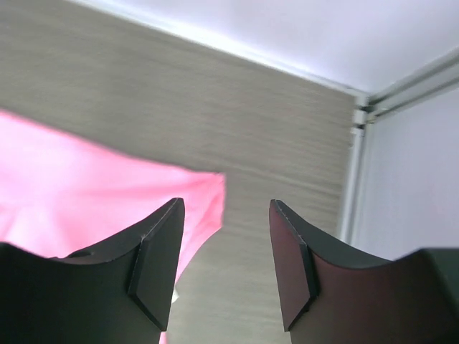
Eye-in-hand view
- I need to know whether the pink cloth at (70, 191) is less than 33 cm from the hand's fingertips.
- yep
